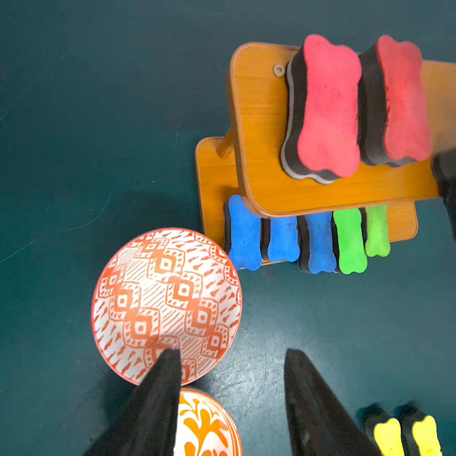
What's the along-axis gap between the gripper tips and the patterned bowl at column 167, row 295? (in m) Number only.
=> 0.125
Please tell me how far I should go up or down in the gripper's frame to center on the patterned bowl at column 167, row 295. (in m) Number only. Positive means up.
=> -0.081
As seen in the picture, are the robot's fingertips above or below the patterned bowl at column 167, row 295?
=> below
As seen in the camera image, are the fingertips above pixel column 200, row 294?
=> no
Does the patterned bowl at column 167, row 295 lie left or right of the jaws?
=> left
